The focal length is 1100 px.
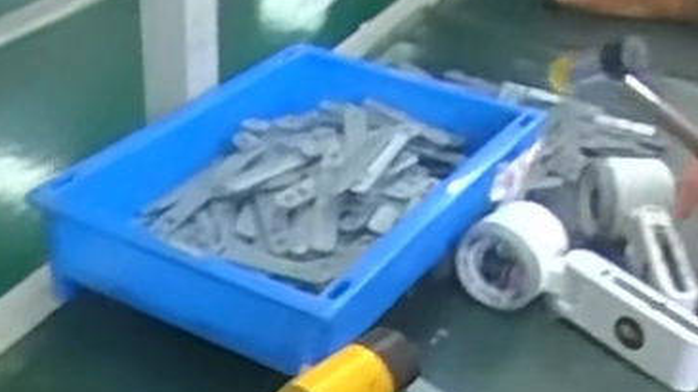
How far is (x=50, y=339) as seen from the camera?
639 mm

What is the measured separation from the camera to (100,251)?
63.6cm

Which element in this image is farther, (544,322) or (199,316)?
(544,322)

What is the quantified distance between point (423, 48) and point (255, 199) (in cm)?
47.6

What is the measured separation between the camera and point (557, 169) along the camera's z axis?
920mm

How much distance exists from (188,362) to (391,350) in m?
0.281

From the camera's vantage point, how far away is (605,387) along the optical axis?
666 millimetres

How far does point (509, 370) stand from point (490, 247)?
8.2cm

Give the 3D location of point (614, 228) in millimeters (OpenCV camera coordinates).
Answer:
(190, 23, 801)

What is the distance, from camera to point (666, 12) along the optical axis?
1.359 meters

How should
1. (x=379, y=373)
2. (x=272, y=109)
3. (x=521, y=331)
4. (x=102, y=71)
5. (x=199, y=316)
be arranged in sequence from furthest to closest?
1. (x=102, y=71)
2. (x=272, y=109)
3. (x=521, y=331)
4. (x=199, y=316)
5. (x=379, y=373)

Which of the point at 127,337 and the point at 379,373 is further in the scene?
the point at 127,337

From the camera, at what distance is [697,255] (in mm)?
752

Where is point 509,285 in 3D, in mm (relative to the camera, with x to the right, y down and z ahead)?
(103, 58, 716)

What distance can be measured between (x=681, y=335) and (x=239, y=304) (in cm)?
25.6

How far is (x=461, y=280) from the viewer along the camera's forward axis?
2.426 ft

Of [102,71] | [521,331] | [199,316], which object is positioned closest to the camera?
[199,316]

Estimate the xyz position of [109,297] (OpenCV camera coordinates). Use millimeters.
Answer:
(-145, 61, 658)

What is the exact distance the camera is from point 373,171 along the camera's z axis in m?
0.725

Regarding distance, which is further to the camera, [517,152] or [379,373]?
[517,152]

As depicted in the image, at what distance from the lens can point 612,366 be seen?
0.680 meters

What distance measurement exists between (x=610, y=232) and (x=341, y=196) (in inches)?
8.66

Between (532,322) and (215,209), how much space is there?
0.218 metres
